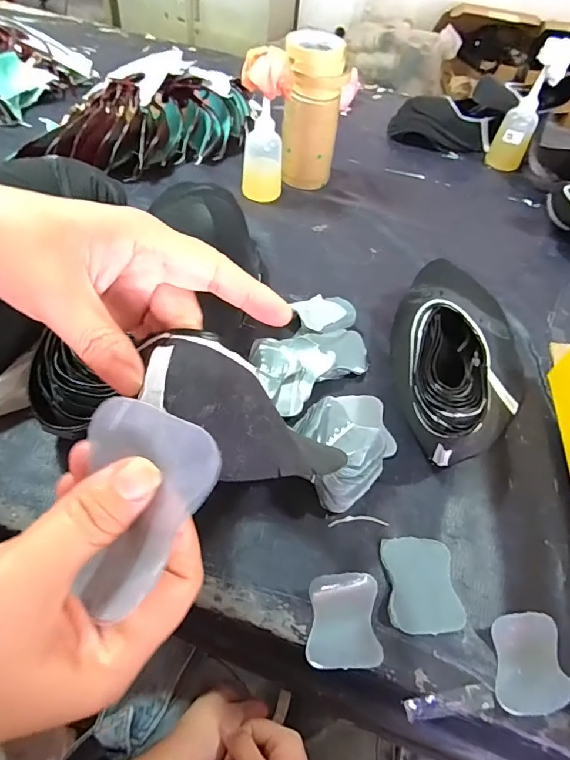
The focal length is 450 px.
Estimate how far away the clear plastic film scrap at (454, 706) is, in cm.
34.9
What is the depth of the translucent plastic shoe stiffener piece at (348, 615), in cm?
36.8
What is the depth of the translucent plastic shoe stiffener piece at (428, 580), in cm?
39.5
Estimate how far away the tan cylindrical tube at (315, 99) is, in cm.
72.8
